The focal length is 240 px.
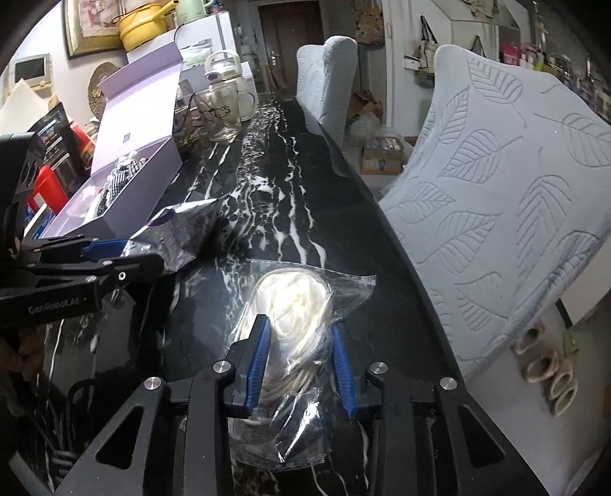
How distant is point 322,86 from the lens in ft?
1.436

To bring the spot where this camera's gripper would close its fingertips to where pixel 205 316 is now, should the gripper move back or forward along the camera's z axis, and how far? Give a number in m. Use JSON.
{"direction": "forward", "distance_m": 0.025}

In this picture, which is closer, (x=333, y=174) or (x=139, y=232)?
(x=139, y=232)

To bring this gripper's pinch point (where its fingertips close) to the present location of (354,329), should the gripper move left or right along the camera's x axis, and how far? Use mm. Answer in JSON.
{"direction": "right", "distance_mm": 32}

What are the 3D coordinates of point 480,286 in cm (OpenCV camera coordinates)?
(26.8, 4.0, 27.5)

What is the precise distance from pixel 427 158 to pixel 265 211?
1.170ft

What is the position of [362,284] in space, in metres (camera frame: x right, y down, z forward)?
(0.043, 0.017, 0.158)

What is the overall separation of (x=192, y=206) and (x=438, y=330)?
0.197 metres

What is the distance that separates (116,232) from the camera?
0.192m

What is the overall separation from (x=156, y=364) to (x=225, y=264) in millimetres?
97

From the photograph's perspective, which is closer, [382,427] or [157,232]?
[382,427]

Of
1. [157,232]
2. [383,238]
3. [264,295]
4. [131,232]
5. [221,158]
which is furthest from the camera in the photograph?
[221,158]

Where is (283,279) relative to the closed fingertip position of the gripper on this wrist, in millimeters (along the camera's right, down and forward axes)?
(-11, -25, 11)

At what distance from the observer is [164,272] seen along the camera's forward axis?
17.4 cm

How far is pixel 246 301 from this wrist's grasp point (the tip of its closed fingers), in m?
0.050

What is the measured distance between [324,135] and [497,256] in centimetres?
33.3

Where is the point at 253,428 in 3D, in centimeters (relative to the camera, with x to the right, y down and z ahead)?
(-2.5, 9.0, 10.0)

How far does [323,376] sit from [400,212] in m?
0.415

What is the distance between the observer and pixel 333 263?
173mm

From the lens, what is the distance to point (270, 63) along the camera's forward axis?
104.82 inches

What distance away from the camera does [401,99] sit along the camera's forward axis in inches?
57.40

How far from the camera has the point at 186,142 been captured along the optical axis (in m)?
0.356

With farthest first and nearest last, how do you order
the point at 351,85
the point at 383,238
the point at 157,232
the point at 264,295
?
the point at 351,85
the point at 383,238
the point at 157,232
the point at 264,295

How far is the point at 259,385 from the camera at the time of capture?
0.079m

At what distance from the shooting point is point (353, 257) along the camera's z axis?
17.5 cm

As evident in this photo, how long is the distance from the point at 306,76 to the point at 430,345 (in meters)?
0.843

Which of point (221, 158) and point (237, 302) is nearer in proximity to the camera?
point (237, 302)
